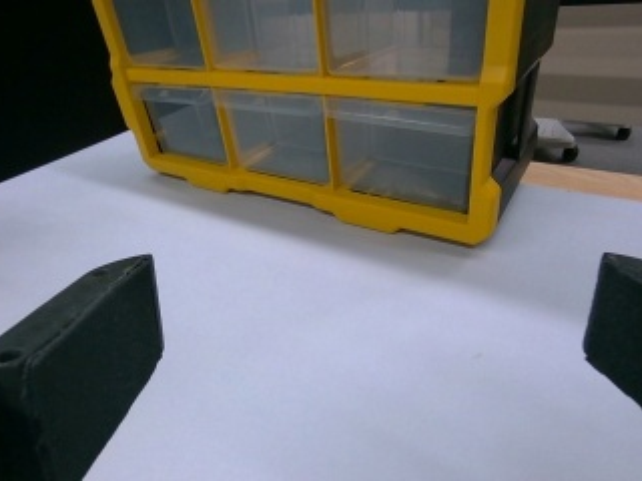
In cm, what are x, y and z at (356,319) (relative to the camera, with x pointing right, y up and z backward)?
(2.3, -5.1, -27.8)

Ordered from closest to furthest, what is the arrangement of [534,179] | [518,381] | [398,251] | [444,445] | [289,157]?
[444,445], [518,381], [398,251], [289,157], [534,179]

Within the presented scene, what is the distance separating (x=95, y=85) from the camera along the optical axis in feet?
4.47

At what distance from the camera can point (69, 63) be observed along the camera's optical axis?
127.8 cm

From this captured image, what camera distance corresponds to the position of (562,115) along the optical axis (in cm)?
127.9

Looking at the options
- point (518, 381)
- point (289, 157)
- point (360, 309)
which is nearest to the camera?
point (518, 381)

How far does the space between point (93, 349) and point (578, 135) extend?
7.524 ft

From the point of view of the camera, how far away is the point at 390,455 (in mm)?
201

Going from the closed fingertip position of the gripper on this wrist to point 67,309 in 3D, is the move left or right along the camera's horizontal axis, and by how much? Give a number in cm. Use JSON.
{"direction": "left", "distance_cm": 5.2}

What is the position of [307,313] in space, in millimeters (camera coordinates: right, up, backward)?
(-8, -48, -288)

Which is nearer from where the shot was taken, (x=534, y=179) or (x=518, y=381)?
(x=518, y=381)

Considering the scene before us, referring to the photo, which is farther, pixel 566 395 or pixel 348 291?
pixel 348 291

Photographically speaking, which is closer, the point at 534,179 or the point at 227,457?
the point at 227,457

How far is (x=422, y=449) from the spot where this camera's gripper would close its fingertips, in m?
0.13

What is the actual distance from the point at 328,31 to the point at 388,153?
0.321 feet

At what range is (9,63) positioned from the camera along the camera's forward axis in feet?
3.79

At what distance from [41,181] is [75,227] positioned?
6.42 inches

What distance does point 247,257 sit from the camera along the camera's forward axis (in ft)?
1.15

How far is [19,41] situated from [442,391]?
4.619ft

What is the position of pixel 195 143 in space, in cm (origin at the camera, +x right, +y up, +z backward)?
(-13.2, 10.3, -46.2)

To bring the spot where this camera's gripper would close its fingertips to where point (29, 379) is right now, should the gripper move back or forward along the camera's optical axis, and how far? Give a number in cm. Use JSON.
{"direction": "back", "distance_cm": 5.5}

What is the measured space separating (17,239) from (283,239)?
10.44 inches

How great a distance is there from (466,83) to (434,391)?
7.29 inches

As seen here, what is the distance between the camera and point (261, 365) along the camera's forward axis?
0.840 ft

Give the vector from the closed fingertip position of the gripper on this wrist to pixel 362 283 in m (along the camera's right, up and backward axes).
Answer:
(0.018, -0.024, -0.196)

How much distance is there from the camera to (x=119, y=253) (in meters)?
0.38

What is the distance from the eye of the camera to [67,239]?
41.1cm
